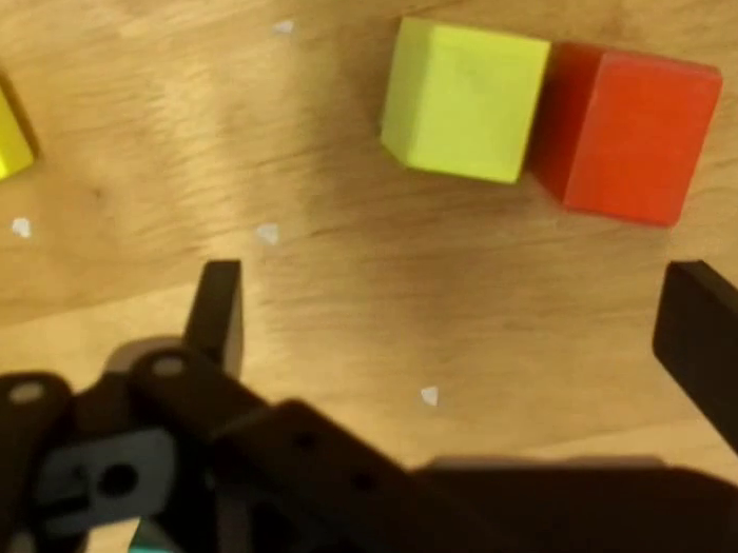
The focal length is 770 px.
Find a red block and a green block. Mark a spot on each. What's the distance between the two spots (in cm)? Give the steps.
Red block: at (627, 102), depth: about 17.2 cm
Green block: at (464, 90), depth: about 18.1 cm
Difference in the image plane: about 3.5 cm
Depth difference = 18.1 - 17.2 = 0.9 cm
Straight-line distance = sqrt(difference in the image plane^2 + depth difference^2) = sqrt(3.5^2 + 0.9^2) = 3.6 cm
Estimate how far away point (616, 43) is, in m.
0.21
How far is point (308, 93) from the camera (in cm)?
21.6
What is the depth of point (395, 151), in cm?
19.8
